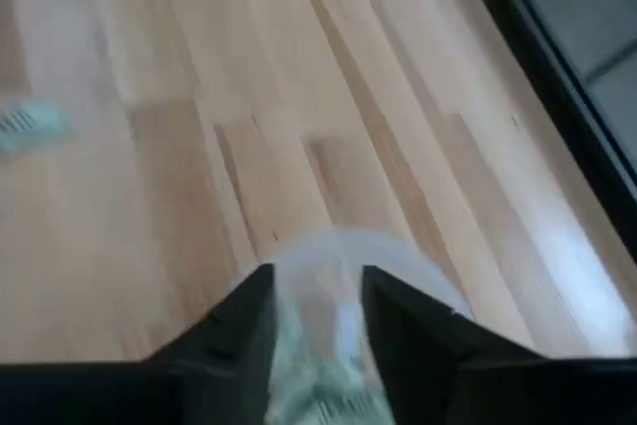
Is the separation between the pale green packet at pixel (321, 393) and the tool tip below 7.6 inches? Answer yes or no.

yes

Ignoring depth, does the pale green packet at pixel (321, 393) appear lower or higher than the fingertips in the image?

lower

